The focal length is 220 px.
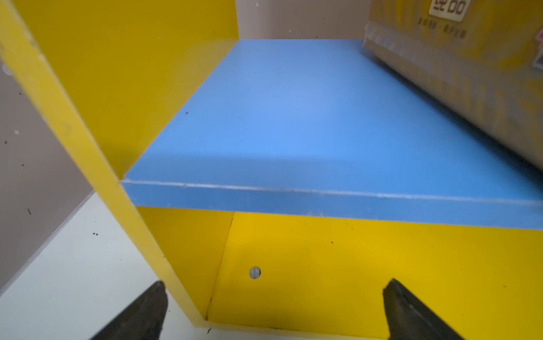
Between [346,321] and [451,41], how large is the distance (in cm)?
17.1

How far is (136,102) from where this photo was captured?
8.5 centimetres

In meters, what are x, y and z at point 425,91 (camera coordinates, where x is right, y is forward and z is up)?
(0.083, 0.117, 0.040)

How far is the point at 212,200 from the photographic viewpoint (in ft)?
0.256

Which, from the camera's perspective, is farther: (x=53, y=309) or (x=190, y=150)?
(x=53, y=309)

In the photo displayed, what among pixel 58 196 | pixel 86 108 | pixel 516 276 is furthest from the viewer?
pixel 58 196

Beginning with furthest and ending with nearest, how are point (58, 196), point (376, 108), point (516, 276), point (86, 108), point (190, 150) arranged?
point (58, 196) → point (516, 276) → point (376, 108) → point (190, 150) → point (86, 108)

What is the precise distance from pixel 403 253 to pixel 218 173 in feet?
0.625

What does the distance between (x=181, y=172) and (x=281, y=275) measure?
0.139m

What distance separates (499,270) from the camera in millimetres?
180

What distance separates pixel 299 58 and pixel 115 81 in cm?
14.1

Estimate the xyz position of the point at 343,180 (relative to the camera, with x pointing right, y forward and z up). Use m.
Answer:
(0.025, 0.074, -0.003)

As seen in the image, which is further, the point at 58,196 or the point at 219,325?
the point at 58,196

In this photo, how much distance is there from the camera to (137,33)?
0.275ft

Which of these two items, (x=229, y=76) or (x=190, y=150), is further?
(x=229, y=76)

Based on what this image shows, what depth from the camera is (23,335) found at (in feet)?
0.569

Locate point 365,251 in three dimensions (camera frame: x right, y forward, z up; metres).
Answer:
(0.084, 0.197, -0.068)

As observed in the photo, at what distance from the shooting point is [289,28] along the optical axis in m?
0.401

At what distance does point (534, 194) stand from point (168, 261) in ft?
0.476

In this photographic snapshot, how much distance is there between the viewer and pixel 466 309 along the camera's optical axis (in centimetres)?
16.3

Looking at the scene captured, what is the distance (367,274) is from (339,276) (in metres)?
0.023

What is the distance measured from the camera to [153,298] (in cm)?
8.8

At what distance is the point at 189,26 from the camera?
0.124m
